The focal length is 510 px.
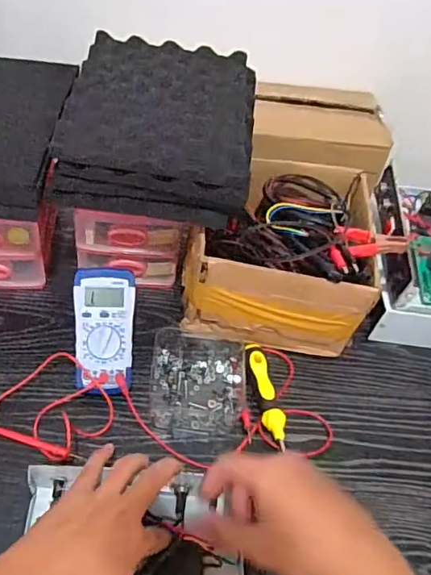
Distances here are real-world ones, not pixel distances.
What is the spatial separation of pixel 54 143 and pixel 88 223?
0.432ft

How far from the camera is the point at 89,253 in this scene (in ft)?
2.136

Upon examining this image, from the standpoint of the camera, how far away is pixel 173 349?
627 millimetres

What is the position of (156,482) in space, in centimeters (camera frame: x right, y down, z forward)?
(-5.2, 16.9, 43.3)

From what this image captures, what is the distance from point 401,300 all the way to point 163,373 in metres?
0.295

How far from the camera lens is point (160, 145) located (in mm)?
529

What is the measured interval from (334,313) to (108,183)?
0.285m

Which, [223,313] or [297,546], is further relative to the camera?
[223,313]

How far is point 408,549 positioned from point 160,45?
64.5cm

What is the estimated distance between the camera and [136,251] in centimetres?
64.9

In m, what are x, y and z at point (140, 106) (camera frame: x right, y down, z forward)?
(-0.086, -0.201, 0.578)

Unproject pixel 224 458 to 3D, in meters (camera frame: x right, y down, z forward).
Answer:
(0.006, 0.145, 0.433)

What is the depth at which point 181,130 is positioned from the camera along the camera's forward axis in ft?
1.860

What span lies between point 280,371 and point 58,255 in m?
0.346

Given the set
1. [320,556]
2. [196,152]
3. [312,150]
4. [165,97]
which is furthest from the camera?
[312,150]

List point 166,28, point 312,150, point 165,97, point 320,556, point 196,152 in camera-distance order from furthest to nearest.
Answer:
point 166,28
point 312,150
point 165,97
point 196,152
point 320,556

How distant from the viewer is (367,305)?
58.0cm

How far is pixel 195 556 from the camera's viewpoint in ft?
1.485

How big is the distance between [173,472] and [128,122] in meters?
0.363

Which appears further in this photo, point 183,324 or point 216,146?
point 183,324

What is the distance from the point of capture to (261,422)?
0.578 meters

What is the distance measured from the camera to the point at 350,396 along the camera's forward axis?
2.099 feet

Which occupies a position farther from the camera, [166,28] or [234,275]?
[166,28]
